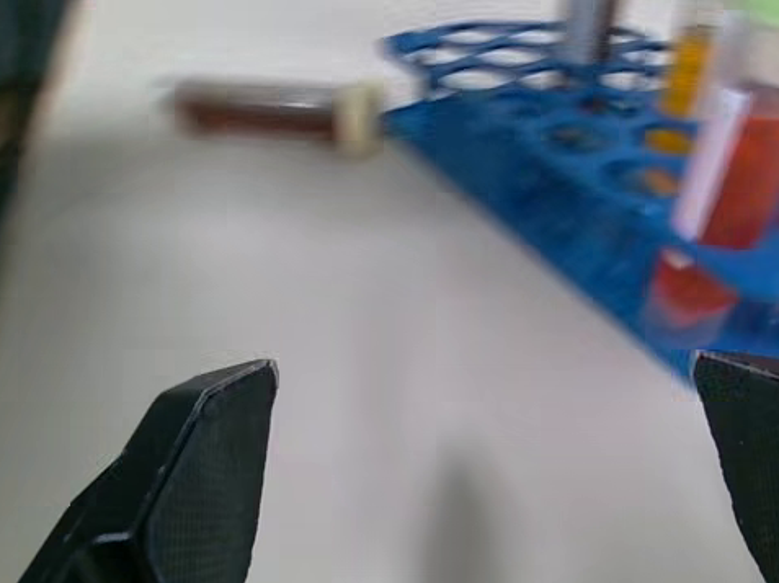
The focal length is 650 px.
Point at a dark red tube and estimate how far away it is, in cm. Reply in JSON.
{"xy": [265, 105], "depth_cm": 31.5}
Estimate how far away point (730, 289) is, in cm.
19.4
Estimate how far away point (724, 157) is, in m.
0.185
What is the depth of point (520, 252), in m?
0.270
